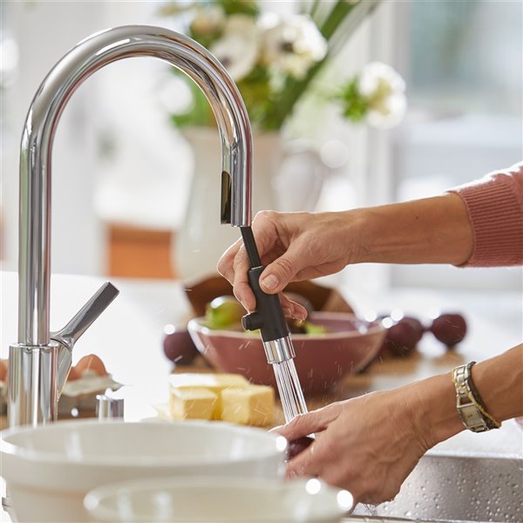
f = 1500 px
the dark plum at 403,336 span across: 6 cm
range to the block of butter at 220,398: 165 cm
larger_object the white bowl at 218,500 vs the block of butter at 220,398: the white bowl
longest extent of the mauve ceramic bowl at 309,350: 21 cm
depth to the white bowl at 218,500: 104 cm
